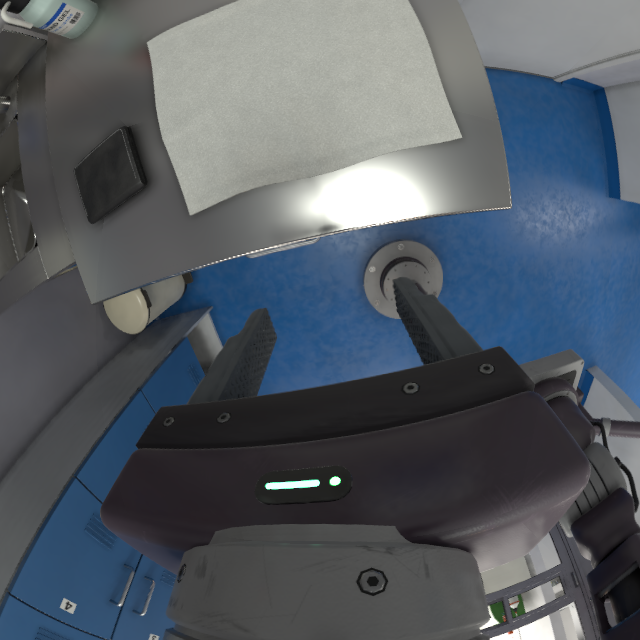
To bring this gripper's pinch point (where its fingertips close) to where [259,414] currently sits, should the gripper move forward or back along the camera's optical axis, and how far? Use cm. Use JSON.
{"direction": "back", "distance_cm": 11.4}

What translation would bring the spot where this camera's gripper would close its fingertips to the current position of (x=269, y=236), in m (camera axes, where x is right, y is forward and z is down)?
(-0.065, 0.121, -0.087)

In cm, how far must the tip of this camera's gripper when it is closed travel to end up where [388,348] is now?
125.8

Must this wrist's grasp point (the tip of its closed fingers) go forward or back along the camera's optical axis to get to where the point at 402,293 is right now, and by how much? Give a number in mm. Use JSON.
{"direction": "back", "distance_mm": 35}

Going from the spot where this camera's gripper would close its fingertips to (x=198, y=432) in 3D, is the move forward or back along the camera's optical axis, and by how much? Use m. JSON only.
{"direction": "back", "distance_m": 0.116}

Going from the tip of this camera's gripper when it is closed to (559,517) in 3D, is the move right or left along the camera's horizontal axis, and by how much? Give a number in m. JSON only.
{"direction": "right", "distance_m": 0.041}

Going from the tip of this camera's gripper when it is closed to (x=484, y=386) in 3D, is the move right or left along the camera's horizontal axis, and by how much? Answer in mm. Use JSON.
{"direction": "right", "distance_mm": 31}

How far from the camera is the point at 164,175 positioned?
0.907 ft

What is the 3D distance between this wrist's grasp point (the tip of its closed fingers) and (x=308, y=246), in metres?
1.06

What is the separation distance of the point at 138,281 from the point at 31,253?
1.042 ft

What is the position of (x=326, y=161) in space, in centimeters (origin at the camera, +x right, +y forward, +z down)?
(0.7, 26.5, -16.4)

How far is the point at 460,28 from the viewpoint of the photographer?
17.9 centimetres

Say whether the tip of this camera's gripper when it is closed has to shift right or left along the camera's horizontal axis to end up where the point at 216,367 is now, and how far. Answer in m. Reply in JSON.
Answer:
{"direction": "left", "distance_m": 0.056}

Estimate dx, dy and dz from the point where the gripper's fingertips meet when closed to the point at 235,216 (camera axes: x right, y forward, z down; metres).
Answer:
(-0.103, 0.112, -0.110)

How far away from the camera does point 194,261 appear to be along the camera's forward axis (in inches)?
12.67

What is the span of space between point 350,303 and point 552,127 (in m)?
1.41

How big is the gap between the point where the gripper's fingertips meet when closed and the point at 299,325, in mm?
1178

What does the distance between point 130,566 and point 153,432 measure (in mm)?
805

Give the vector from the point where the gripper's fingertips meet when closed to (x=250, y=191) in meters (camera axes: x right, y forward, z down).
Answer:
(-0.084, 0.100, -0.134)

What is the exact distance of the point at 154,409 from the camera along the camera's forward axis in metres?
0.77
